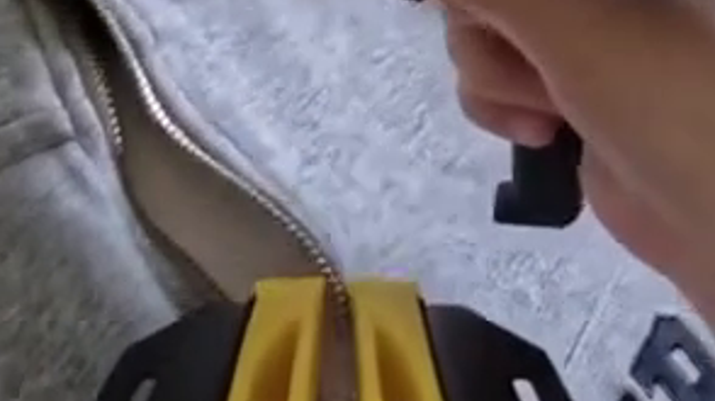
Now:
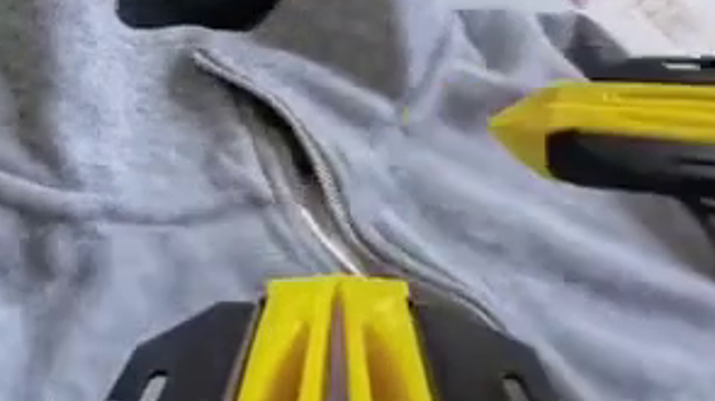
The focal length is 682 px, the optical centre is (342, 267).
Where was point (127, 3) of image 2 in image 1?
out of view
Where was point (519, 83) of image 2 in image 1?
out of view
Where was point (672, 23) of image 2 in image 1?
out of view
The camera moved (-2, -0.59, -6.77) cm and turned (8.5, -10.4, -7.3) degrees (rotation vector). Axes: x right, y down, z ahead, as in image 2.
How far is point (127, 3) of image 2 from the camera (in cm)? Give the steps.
In image 1: out of view, so can't triangulate
Estimated depth ≈ 29.6 cm
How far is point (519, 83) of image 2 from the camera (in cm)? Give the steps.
In image 1: out of view, so can't triangulate
Estimated depth ≈ 33.8 cm
